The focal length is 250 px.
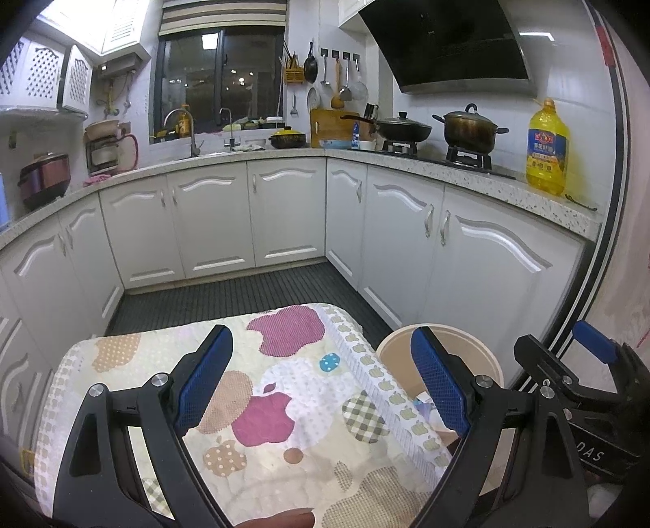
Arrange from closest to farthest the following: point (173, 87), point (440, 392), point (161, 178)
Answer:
point (440, 392)
point (161, 178)
point (173, 87)

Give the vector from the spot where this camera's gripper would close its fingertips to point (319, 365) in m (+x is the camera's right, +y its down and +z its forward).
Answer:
(-0.003, 0.108, 0.209)

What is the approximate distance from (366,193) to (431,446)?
1008mm

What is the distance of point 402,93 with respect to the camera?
53.12 inches

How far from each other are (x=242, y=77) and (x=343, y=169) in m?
1.279

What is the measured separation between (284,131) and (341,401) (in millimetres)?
1713

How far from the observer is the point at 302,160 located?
4.425ft

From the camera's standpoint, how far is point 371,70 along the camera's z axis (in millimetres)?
1380

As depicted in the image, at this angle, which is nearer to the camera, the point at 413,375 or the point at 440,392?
the point at 440,392

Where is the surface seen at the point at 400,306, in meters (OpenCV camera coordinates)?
(0.322, 0.166, 0.973)

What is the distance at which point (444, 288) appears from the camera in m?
0.722

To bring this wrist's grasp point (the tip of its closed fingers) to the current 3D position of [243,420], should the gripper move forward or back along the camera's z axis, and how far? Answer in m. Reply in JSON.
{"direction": "forward", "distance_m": 0.121}

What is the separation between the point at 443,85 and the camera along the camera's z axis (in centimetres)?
95.6

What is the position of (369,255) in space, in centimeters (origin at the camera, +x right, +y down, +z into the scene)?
(22.1, -4.7, 114.0)

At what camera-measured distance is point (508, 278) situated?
492mm

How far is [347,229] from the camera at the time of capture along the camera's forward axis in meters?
1.309

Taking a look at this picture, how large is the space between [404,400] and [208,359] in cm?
27.9

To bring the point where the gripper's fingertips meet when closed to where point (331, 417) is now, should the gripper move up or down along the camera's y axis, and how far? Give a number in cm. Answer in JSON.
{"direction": "down", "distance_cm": 14.8}

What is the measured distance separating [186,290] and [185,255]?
0.711 feet

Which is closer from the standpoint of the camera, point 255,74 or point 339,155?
point 339,155

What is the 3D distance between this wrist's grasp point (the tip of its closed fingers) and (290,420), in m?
0.201

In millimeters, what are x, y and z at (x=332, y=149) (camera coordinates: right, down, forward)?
(60, -630, 1255)

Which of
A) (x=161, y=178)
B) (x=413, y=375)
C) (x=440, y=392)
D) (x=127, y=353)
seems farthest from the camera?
(x=161, y=178)

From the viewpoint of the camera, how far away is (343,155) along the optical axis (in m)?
1.150

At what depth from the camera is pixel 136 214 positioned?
1103mm

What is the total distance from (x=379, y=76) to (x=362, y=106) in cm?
27.0

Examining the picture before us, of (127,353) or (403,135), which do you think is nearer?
(127,353)
